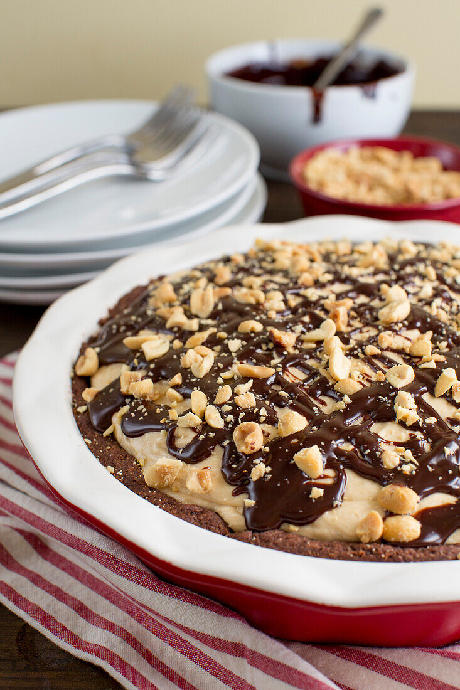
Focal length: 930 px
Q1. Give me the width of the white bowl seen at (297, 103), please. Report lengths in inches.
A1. about 4.8 inches

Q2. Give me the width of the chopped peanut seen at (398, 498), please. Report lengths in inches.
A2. about 0.4 inches

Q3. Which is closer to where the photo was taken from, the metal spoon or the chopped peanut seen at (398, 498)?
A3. the chopped peanut

